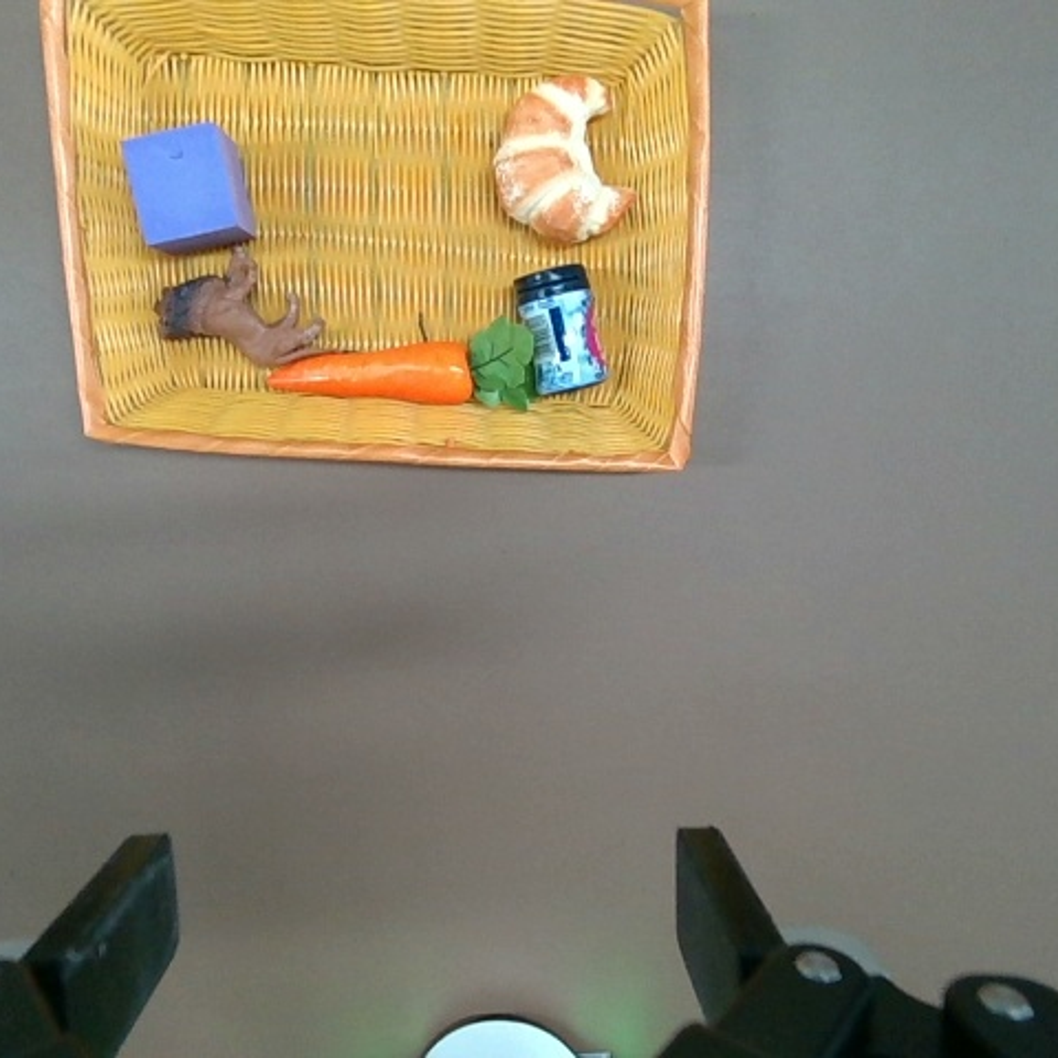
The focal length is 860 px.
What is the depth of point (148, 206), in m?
0.52
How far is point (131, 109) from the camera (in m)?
0.55
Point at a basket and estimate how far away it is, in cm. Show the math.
Location: (364, 109)
Opposite edges: (62, 234), (704, 234)
Size in pixels = 704 − 62 = 642 px
Real size ≈ 39.4 cm
Distance from the camera = focal length × real size / size in pixels = 860 × 39.4 / 642 = 52.8 cm
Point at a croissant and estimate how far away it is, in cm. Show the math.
Location: (552, 188)
Opposite edges: (537, 88), (579, 241)
Size in pixels = √((579 − 537)² + (241 − 88)²) = 159 px
Real size ≈ 9.6 cm
Distance from the camera = focal length × real size / size in pixels = 860 × 9.6 / 159 = 51.9 cm
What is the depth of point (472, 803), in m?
0.66
